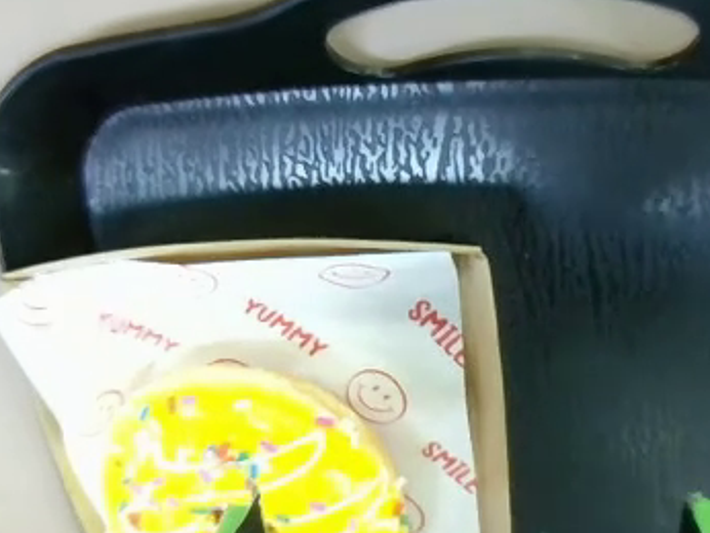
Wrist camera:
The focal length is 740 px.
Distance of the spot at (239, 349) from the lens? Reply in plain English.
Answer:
Around 18.2 centimeters.
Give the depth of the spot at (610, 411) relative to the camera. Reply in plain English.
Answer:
Approximately 19.7 centimeters.
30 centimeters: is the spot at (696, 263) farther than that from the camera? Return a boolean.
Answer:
false
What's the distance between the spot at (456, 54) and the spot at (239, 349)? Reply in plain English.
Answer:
Just about 8.9 centimeters.
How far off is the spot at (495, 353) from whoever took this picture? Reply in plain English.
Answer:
Somewhere near 18.7 centimeters.
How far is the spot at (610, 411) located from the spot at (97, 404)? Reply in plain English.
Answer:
roughly 14.3 centimeters
